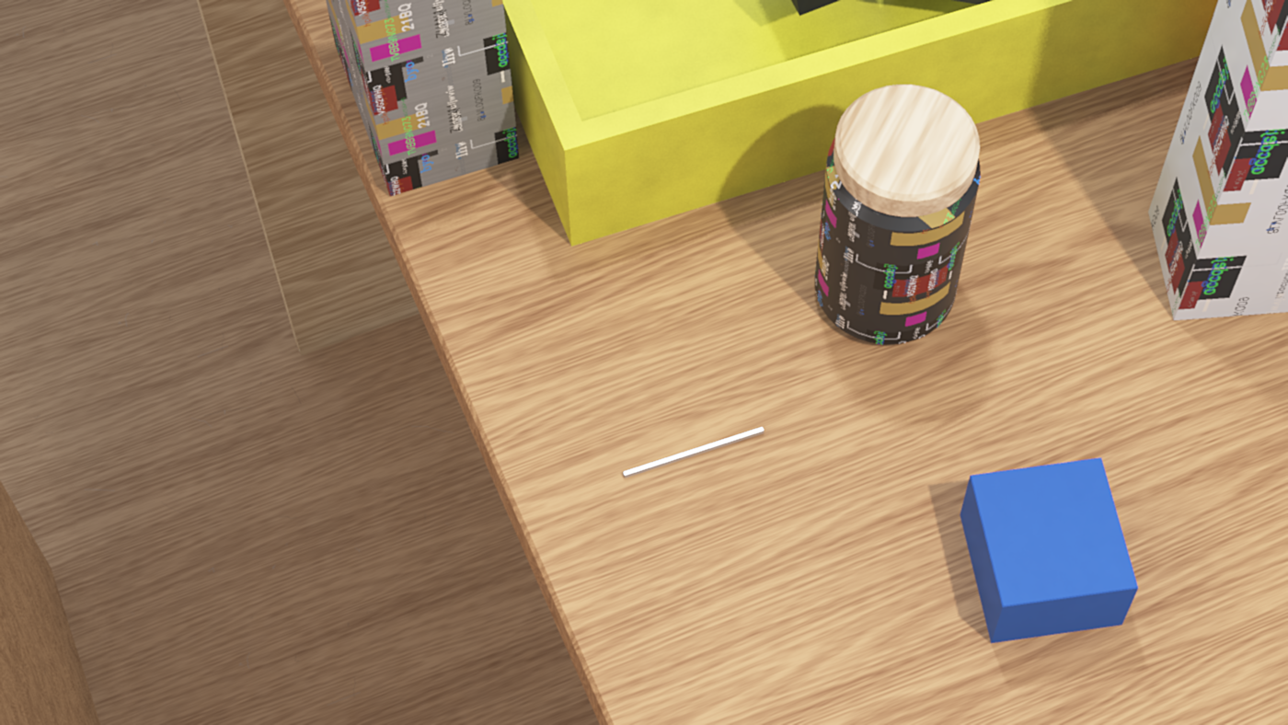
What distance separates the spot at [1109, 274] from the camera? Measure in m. 0.996
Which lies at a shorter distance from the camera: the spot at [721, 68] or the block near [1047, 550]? block near [1047, 550]
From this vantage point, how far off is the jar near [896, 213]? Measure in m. 0.888
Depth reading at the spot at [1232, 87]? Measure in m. 0.872
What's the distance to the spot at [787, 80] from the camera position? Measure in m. 0.960
